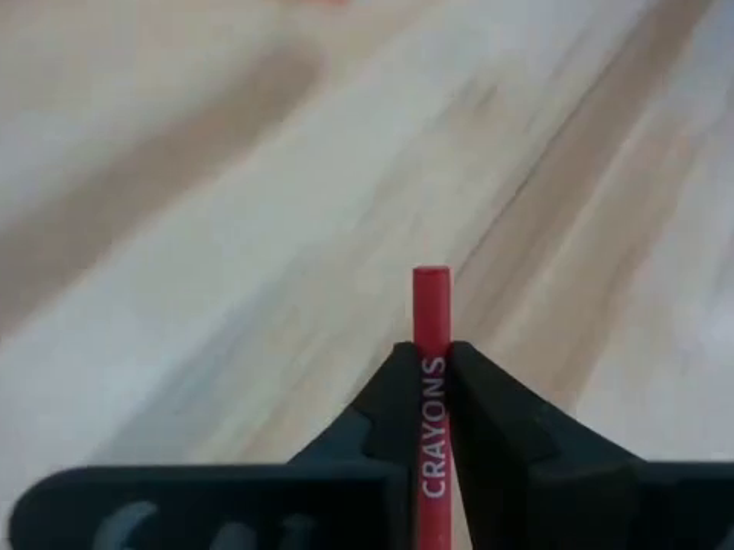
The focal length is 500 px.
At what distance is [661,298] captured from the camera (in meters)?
0.25

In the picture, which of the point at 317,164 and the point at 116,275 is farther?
the point at 317,164

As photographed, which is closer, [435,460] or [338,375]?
[435,460]

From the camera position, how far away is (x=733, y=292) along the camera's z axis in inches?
10.60

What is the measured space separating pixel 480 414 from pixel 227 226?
13.9cm

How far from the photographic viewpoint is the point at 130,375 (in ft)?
0.52

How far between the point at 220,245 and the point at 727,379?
254 millimetres

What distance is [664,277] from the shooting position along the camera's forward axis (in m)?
0.26

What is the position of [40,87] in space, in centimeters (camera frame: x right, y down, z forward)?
(-11.8, -6.8, 18.3)

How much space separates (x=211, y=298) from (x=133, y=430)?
0.159ft

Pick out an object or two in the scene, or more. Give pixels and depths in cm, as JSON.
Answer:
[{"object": "red crayon", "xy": [430, 327], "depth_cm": 10.1}]

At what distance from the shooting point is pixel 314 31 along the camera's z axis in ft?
0.77

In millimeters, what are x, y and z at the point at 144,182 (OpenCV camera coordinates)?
(-81, -34, 183)

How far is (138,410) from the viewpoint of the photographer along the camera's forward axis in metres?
0.16

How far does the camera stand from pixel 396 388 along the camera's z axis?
80mm

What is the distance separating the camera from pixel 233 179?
0.639 feet

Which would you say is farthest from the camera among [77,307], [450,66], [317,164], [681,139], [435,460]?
[681,139]

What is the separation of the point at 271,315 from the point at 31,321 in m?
0.07
